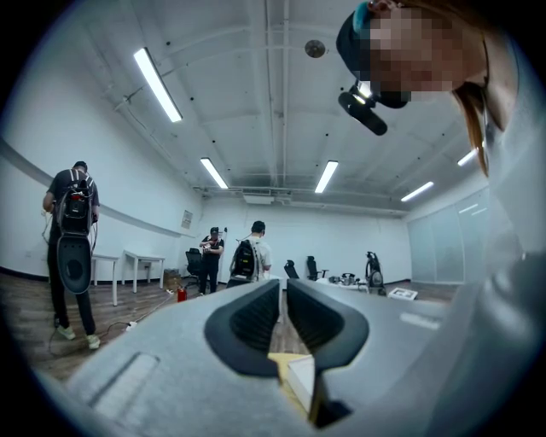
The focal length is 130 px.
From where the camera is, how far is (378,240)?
3693 mm

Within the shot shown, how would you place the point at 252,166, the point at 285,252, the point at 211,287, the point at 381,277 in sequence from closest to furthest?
the point at 381,277, the point at 211,287, the point at 252,166, the point at 285,252

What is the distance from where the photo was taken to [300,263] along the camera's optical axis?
3552mm

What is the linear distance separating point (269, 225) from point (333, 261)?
2.24 m

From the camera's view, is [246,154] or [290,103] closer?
[290,103]

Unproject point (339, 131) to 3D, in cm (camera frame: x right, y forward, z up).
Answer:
(122.3, 214.1, 170.5)

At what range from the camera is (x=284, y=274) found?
11.411 ft

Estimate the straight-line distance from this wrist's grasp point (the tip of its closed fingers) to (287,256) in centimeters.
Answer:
367.8

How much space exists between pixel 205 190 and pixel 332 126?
3.77m

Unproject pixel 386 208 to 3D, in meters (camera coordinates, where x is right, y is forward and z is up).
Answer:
(3.724, 3.648, 0.265)

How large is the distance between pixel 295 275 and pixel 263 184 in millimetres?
2708

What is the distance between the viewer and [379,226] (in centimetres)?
382.1

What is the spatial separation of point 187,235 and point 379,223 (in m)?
6.32

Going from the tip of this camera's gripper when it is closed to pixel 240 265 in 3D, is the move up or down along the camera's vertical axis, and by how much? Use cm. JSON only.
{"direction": "down", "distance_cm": 47.6}

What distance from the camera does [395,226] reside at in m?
3.81

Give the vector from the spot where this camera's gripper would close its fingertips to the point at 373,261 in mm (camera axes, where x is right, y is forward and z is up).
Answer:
(1071, 1102, -459)

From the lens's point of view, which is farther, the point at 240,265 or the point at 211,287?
the point at 211,287

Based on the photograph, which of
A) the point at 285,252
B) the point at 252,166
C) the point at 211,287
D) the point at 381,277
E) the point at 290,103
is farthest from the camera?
the point at 285,252

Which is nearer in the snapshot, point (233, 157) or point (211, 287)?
point (211, 287)

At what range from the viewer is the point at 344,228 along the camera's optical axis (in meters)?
3.82

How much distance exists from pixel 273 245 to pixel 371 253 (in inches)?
107.22

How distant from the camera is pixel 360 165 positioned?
2971mm

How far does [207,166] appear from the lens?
228.6 centimetres

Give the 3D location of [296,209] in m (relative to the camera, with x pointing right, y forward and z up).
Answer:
(0.588, 3.983, 0.216)

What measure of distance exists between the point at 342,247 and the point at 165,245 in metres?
4.96

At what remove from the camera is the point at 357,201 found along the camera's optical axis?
3736 millimetres

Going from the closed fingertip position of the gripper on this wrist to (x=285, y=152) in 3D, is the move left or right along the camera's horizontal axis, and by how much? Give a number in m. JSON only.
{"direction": "right", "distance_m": 0.155}
